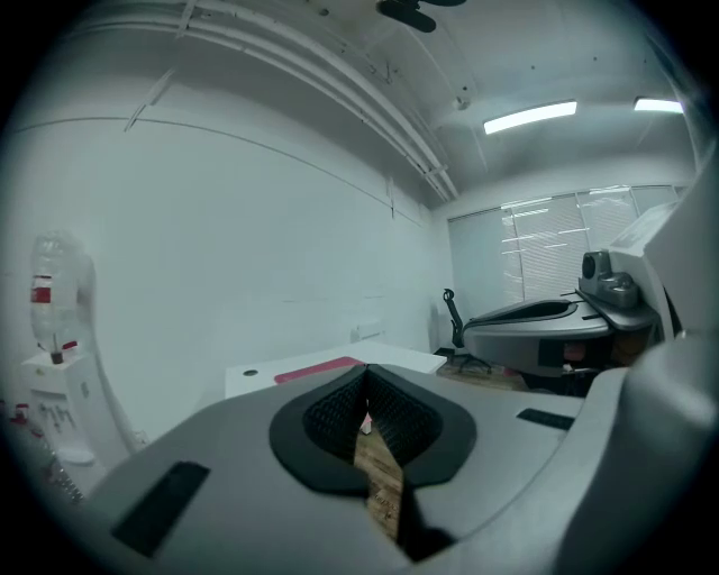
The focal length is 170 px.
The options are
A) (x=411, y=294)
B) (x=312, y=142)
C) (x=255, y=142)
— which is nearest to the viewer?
(x=255, y=142)

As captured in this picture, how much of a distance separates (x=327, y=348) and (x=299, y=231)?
83.0 cm

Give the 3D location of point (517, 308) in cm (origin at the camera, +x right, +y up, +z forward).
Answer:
(14.2, -1.9, 12.1)

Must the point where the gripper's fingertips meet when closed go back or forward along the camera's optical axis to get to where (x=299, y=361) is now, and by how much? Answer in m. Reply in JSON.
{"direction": "forward", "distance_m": 0.738}

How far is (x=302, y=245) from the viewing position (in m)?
1.090

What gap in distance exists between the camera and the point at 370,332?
1.394 metres

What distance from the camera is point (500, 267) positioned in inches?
81.97

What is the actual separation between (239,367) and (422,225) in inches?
109.65

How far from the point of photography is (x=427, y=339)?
7.395ft

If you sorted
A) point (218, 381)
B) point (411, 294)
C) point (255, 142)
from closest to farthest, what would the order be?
point (218, 381) < point (255, 142) < point (411, 294)

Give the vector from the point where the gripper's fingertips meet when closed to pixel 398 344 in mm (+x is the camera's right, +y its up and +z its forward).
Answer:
(399, -560, 1632)

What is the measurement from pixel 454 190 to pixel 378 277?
81.25 inches

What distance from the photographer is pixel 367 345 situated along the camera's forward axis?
1.101 m

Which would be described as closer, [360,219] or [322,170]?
[322,170]

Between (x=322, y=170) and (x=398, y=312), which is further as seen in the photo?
(x=398, y=312)

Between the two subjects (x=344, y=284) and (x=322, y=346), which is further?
(x=344, y=284)

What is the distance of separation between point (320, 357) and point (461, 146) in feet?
10.993

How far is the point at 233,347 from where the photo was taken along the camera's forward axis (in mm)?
732

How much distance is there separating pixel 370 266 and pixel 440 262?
1709mm

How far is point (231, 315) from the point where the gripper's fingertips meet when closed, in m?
0.934

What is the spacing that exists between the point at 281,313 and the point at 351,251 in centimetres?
75.9

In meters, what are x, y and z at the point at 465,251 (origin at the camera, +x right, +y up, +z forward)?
(1.677, 0.576, 2.420)

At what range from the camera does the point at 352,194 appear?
147.9cm

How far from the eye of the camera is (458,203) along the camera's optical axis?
7.961 ft

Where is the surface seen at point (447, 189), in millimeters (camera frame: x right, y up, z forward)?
(1414, 1587, 2346)

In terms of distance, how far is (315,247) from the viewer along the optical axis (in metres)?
1.160

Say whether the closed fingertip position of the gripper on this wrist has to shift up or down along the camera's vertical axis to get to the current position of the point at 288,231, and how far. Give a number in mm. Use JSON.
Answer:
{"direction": "up", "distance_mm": 411}
